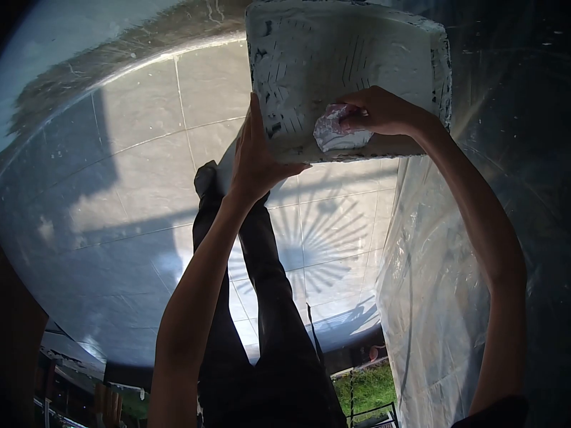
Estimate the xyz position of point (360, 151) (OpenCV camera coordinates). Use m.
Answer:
(0.126, -0.107, 0.348)

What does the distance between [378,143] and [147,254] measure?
1142mm

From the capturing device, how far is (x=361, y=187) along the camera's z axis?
38.92 inches

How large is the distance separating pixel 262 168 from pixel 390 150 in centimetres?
22.5

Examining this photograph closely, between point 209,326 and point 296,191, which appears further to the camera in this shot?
point 296,191

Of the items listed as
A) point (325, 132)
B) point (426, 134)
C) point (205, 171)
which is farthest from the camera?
point (205, 171)

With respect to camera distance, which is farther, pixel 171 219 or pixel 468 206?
pixel 171 219

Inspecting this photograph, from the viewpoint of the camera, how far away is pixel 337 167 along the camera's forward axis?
0.912m

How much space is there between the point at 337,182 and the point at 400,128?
2.363ft

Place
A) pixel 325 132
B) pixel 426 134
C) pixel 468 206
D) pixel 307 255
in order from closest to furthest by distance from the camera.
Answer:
pixel 468 206, pixel 426 134, pixel 325 132, pixel 307 255

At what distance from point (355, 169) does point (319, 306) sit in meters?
0.989

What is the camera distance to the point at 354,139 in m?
0.333

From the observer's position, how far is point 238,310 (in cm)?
131.0

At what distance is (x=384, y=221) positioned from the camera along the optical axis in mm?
1130

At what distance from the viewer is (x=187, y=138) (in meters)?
0.741

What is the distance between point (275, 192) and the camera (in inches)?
36.21

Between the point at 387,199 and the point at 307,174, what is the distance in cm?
48.0

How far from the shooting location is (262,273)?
614mm

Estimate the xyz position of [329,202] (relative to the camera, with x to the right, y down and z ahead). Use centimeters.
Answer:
(20.1, -5.2, 99.7)

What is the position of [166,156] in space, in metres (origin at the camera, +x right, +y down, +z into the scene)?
(-0.465, -0.224, 0.744)

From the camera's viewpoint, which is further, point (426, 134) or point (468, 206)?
point (426, 134)

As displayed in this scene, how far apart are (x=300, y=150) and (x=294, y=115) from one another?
0.064 m

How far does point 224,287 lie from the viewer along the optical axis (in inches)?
23.33
